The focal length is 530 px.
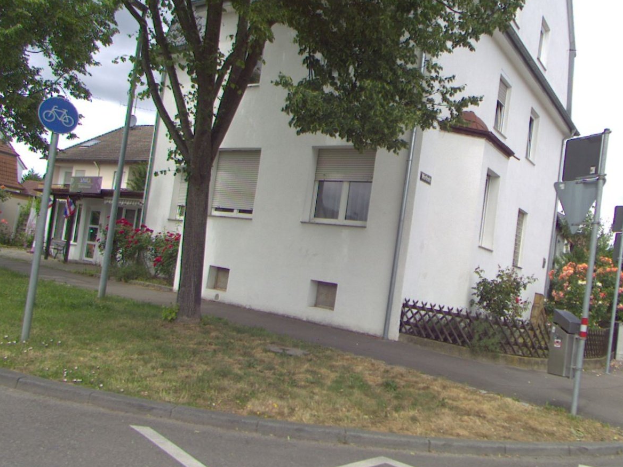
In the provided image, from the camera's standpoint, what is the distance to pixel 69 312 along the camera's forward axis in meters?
9.55

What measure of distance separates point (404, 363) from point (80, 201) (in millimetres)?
18061

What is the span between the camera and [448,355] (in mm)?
9551

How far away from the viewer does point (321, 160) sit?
12.5 metres

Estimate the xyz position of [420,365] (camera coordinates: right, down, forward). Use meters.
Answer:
(1.76, 2.06, 8.25)

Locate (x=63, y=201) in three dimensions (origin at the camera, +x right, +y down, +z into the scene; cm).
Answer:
(-999, -120, 2301)

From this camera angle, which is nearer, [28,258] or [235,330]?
[235,330]

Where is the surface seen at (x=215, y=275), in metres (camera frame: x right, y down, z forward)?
(-2.45, 1.06, 14.04)

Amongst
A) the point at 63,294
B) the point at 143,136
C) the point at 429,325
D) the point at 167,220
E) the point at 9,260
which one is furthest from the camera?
the point at 143,136

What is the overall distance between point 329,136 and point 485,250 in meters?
6.05

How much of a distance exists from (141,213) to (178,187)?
68.1 inches

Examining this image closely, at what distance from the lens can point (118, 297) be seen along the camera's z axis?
40.5 feet

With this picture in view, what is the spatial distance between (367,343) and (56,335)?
202 inches

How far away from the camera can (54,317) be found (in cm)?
881

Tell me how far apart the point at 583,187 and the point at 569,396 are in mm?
3180

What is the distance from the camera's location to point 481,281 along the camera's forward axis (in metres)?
11.5

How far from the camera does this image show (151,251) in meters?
17.2

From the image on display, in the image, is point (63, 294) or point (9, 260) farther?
point (9, 260)

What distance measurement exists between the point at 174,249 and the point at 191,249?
650cm

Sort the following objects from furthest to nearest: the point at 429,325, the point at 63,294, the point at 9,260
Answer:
the point at 9,260 → the point at 63,294 → the point at 429,325

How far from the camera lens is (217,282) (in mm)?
14008

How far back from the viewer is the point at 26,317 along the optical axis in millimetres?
8441
